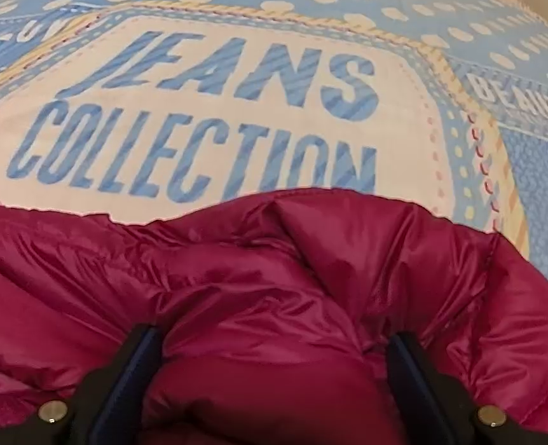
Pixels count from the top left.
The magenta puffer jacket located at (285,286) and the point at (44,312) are 7.0 cm apart.
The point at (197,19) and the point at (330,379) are 27.1 cm apart.
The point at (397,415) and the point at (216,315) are 5.4 cm apart.
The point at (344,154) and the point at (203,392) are 12.3 cm apart.
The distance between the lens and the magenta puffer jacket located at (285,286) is 10.0 cm.
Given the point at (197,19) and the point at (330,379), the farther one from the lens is the point at (197,19).
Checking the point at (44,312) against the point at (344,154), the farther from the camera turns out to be the point at (344,154).
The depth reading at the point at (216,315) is 10.0 cm.
